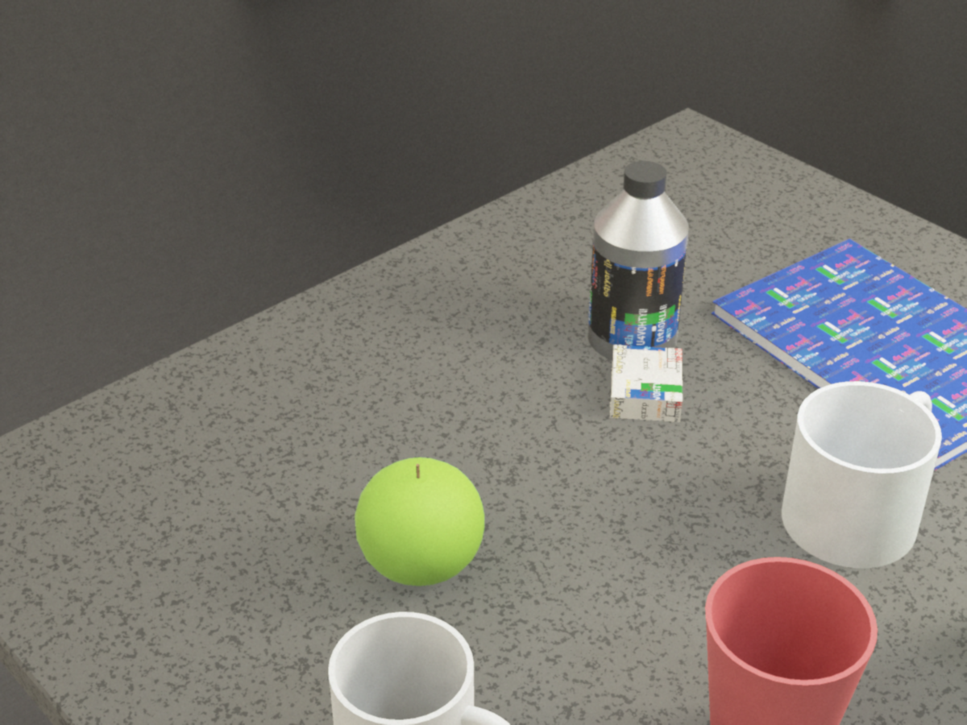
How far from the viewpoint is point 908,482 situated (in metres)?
0.890

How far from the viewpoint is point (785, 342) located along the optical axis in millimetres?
1098

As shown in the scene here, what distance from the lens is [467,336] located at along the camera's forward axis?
1.124 meters

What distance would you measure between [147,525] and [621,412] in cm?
33.7

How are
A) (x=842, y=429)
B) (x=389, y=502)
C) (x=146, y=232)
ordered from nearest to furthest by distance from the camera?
1. (x=389, y=502)
2. (x=842, y=429)
3. (x=146, y=232)

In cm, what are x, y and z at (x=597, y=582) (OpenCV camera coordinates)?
(7.2, 13.9, 92.0)

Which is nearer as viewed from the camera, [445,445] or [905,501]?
[905,501]

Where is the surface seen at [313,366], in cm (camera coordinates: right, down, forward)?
(-12.7, 0.3, 109.4)

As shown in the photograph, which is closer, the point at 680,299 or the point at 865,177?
the point at 680,299

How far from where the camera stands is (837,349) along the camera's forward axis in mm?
1092

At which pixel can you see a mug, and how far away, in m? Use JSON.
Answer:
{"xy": [854, 497], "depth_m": 0.896}

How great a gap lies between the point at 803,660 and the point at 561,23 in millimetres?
2847

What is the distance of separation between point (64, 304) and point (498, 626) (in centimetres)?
186.7

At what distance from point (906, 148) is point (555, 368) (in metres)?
2.142

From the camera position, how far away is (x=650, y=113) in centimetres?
313.8

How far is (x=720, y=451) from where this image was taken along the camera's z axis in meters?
1.019

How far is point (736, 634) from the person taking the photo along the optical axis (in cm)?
80.5

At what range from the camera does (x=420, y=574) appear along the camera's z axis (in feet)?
2.897
